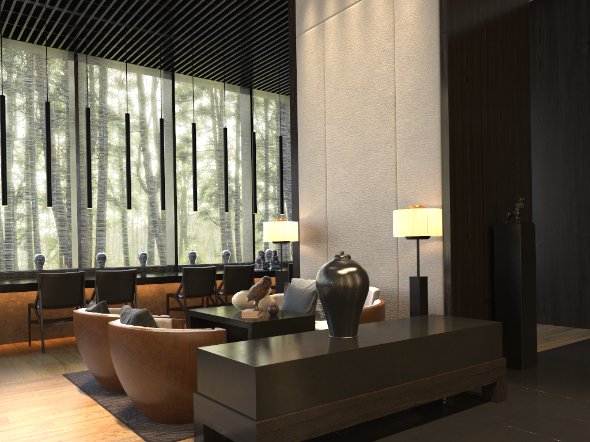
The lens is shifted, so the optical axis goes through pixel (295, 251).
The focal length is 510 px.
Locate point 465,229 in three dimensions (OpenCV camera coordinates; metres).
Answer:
(1.40, -0.18, 4.19)

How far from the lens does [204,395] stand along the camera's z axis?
262cm

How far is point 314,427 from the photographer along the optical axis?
2397 millimetres

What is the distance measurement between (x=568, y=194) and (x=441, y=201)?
9.97ft

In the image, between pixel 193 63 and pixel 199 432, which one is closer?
pixel 199 432

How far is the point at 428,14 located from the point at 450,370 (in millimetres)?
2933

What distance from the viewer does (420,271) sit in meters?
4.34

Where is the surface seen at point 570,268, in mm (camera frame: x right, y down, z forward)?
(3386, 213, 6265)

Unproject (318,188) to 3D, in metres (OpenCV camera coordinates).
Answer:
(0.25, -0.67, 5.41)

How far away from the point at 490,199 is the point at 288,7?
10.4ft

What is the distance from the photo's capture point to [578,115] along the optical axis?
6.16 meters

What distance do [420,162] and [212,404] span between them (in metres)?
2.77

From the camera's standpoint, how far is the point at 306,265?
5.60 meters

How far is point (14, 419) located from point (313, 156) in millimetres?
3643

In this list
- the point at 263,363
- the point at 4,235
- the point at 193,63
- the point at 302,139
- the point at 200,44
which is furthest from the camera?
the point at 4,235

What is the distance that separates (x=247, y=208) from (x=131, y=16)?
3869mm

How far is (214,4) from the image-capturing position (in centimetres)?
611

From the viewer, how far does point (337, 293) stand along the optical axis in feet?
9.22

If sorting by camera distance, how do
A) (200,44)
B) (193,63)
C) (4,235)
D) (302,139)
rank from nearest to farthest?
(302,139) → (200,44) → (193,63) → (4,235)

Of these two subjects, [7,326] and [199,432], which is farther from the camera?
[7,326]

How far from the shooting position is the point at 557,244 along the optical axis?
6391 millimetres

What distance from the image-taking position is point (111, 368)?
143 inches

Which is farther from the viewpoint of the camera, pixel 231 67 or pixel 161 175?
pixel 231 67
